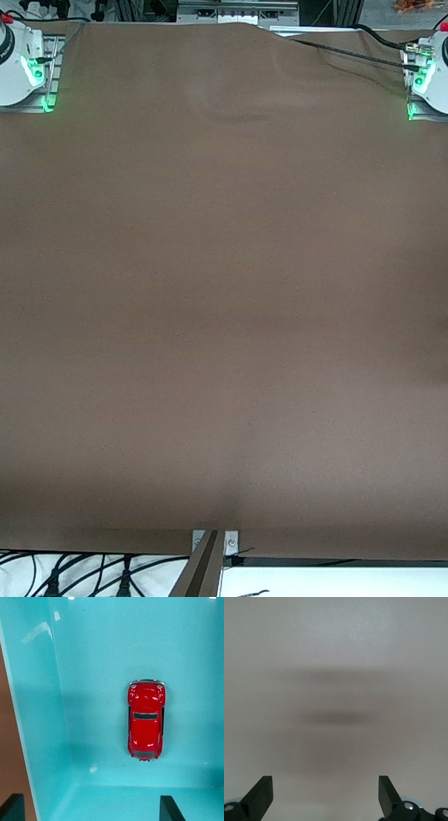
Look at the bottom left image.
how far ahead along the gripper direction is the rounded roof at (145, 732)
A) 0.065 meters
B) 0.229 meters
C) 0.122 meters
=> C
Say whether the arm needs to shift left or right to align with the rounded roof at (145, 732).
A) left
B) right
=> B
